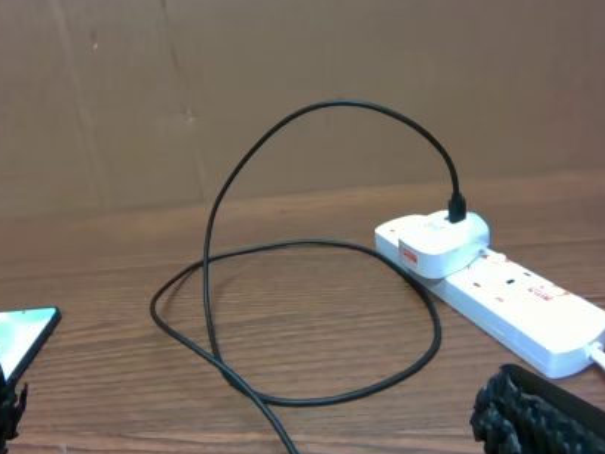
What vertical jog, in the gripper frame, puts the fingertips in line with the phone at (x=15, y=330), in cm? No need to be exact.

Down by 21 cm.

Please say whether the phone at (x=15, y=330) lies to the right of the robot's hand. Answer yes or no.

No.

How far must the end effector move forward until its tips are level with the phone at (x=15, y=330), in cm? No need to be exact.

Approximately 28 cm.

